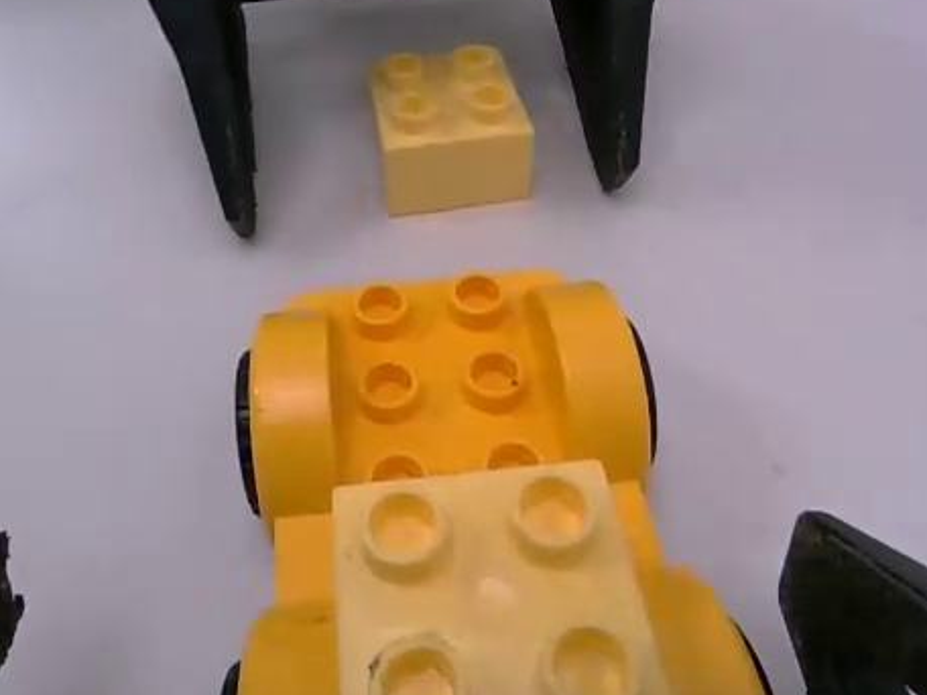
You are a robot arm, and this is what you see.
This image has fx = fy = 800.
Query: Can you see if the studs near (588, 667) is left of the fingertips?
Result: nope
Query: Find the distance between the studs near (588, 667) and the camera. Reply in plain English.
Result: I'd say 7.6 cm.
